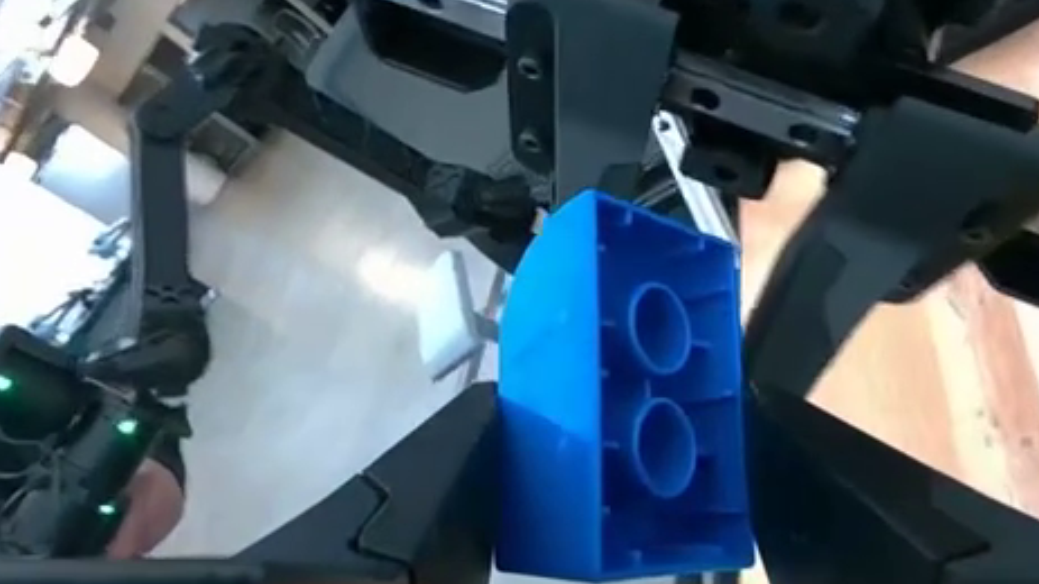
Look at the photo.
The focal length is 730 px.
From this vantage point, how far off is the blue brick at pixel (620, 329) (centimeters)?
9.8 cm from the camera.
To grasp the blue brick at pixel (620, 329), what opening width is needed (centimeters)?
Best guess: 3.5 cm.
